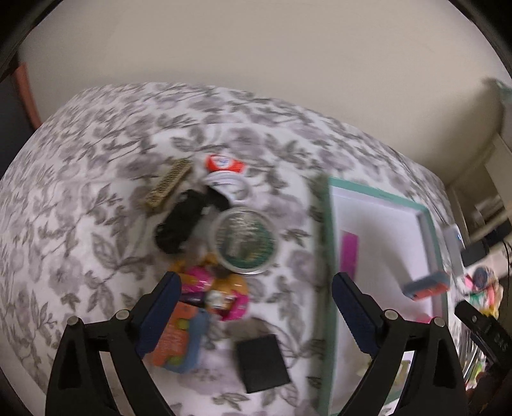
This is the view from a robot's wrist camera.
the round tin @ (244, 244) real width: 6.6 cm
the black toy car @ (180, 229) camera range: 18.6 cm
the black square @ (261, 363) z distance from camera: 13.3 cm
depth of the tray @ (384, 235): 24.4 cm
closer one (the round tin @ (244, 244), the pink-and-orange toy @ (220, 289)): the pink-and-orange toy
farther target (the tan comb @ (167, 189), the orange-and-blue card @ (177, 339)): the tan comb
